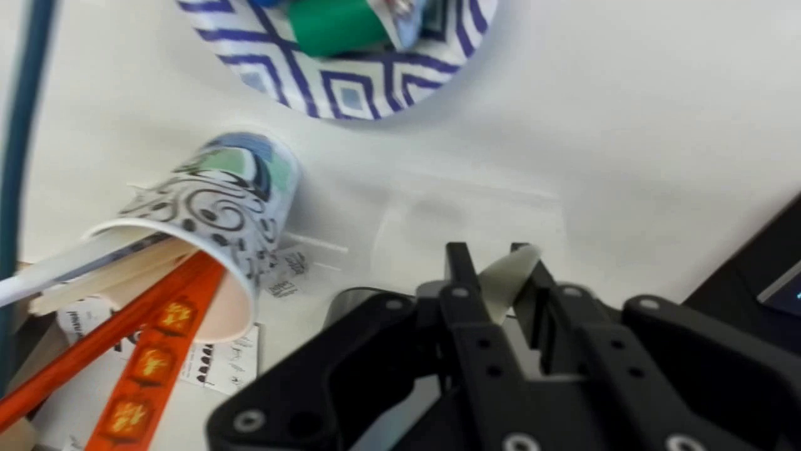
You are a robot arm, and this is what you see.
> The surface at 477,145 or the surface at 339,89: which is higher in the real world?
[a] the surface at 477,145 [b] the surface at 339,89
[b] the surface at 339,89
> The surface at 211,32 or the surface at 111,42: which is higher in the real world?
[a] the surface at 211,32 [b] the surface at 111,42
[a] the surface at 211,32
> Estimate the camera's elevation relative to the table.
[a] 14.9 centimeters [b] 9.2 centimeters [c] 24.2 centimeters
[c] 24.2 centimeters
